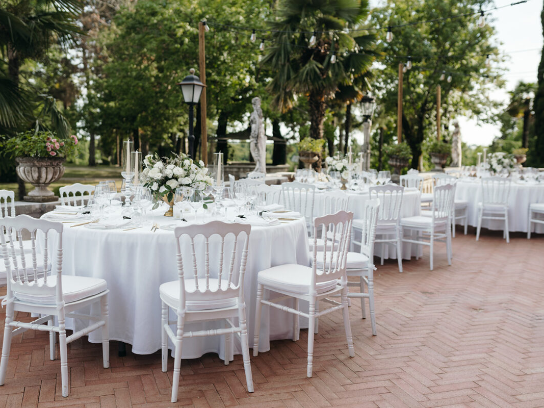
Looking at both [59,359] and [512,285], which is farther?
[512,285]

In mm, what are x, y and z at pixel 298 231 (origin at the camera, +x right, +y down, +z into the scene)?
(217, 228, 3841)

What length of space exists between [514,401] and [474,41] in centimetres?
2011

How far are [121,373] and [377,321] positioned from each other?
2.28 m

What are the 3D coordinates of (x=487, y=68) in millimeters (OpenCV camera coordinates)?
(9259, -5852, 20344)

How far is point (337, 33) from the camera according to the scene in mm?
12094

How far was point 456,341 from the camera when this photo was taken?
3.81 metres

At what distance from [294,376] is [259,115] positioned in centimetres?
739

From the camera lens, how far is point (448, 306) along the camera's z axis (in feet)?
15.5

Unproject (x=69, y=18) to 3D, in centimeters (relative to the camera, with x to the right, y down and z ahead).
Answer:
(-302, -277, 691)

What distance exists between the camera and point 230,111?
19545mm

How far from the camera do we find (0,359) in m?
3.35

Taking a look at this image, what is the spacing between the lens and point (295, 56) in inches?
486

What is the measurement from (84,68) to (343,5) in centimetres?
1316

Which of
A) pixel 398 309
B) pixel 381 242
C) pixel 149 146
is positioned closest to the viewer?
pixel 398 309

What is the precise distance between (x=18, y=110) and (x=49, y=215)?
9.78 ft

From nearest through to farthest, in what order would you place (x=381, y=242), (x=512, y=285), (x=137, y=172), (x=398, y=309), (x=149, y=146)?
(x=137, y=172)
(x=398, y=309)
(x=512, y=285)
(x=381, y=242)
(x=149, y=146)

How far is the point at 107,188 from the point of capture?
3.93 m

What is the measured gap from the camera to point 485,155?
1136 centimetres

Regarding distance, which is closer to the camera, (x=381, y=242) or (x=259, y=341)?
(x=259, y=341)

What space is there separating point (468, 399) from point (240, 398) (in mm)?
1397

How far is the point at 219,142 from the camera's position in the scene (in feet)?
66.8

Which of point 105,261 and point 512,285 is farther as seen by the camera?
point 512,285
